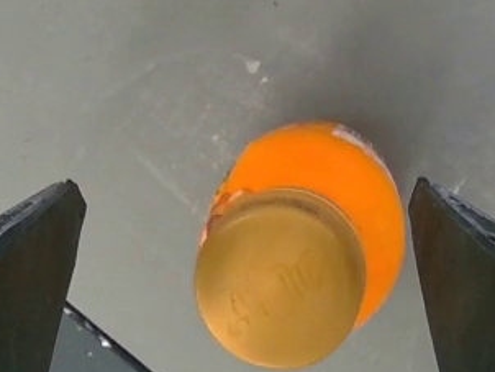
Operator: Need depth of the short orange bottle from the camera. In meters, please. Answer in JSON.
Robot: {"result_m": 0.143}
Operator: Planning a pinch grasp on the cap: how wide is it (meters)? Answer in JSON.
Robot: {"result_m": 0.039}
